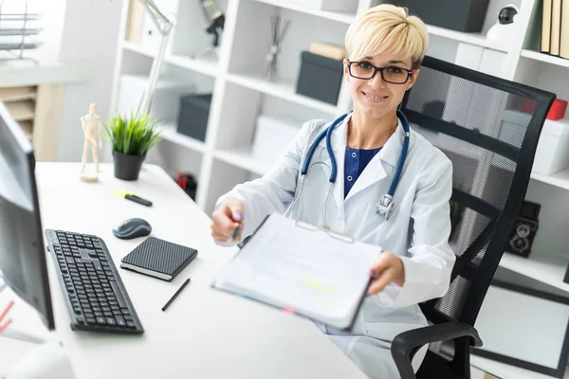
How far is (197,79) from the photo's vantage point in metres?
3.47

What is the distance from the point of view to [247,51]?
3078 millimetres

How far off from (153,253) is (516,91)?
0.95m

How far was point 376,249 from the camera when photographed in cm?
149

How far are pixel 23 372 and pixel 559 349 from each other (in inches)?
74.0

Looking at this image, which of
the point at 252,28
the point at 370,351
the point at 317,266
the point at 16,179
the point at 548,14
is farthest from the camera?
the point at 252,28

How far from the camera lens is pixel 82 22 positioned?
3.21 m

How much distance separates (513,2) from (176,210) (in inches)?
56.0

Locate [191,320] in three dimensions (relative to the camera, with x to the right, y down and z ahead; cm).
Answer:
(-19, 27, 156)

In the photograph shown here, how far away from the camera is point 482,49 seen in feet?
8.05

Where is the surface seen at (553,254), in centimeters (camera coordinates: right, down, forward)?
(94, 23, 270)

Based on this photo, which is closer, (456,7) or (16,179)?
(16,179)

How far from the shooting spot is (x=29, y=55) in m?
3.16

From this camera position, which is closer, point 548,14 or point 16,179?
point 16,179

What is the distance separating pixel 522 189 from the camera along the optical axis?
1.85m

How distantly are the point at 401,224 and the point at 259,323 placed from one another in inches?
19.1

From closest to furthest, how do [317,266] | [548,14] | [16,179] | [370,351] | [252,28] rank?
[16,179]
[317,266]
[370,351]
[548,14]
[252,28]

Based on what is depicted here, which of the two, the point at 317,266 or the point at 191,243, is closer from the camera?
the point at 317,266

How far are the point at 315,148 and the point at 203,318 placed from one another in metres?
0.60

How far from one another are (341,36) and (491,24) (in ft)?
2.00

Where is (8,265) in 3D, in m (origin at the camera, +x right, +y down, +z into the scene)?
(-0.49, 0.14, 1.36)

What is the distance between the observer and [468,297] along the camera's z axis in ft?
6.28

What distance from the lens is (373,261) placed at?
1.46 m
